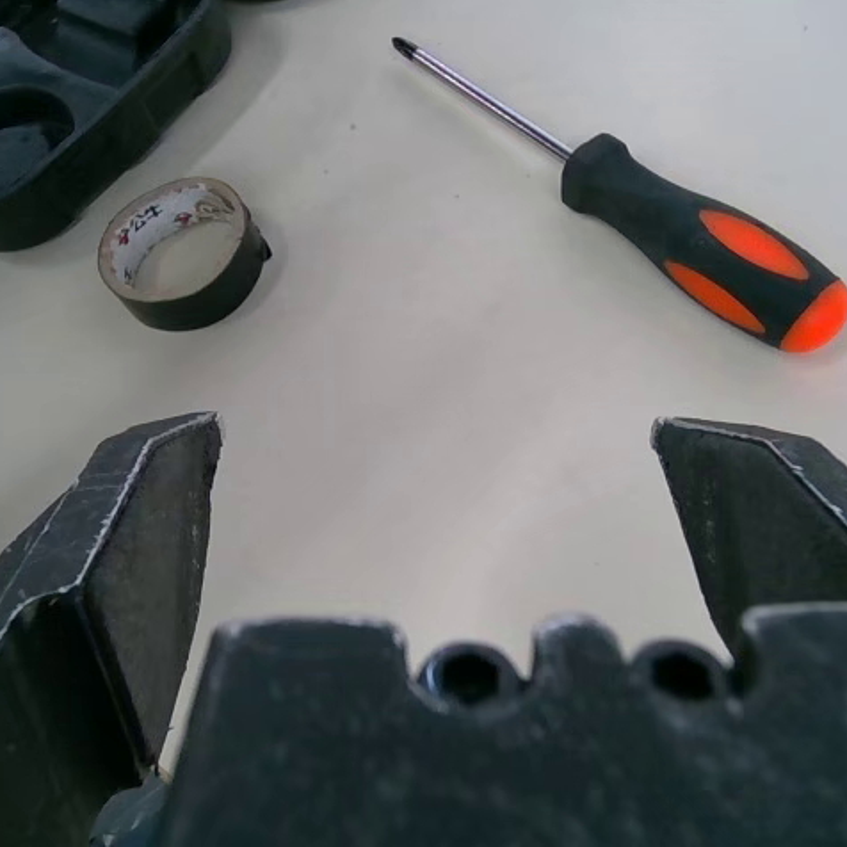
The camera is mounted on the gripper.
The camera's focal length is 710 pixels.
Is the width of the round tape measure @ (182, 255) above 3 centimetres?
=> Yes
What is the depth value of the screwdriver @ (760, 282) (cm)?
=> About 19.2 centimetres
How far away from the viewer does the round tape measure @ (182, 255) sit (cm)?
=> About 24.4 centimetres
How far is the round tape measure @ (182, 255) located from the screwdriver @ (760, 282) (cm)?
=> About 18.2 centimetres
